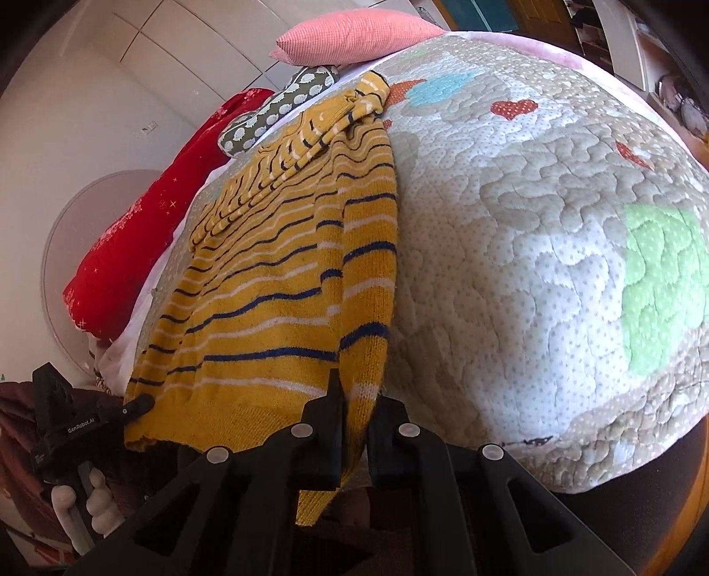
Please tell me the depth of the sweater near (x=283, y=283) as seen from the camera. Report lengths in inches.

The sweater near (x=283, y=283) sits about 7.6 in away.

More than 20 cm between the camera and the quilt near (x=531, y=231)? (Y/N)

N.

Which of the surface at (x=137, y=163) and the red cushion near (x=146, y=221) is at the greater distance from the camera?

Farther: the surface at (x=137, y=163)

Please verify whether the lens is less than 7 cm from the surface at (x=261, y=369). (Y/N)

N.

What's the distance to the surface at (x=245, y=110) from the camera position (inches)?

Looks like 36.0 in.

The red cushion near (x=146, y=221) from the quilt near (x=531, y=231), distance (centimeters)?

About 96.7 cm.

